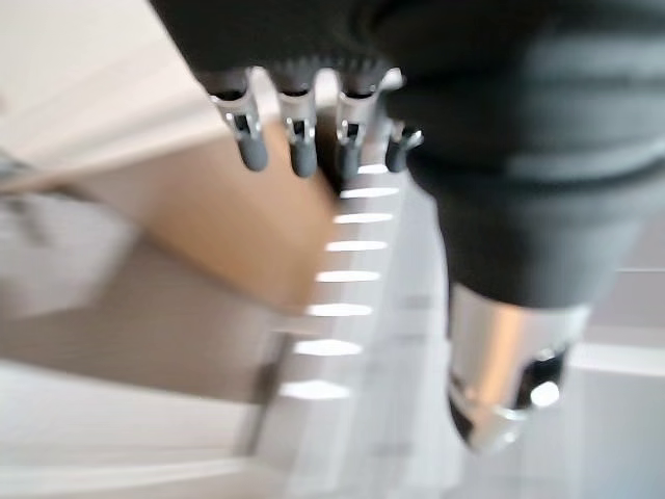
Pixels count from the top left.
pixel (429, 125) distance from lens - 7 centimetres
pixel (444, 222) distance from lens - 8 centimetres
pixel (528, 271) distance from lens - 7 centimetres
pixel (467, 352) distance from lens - 10 centimetres
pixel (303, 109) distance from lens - 15 centimetres
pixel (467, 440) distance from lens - 13 centimetres
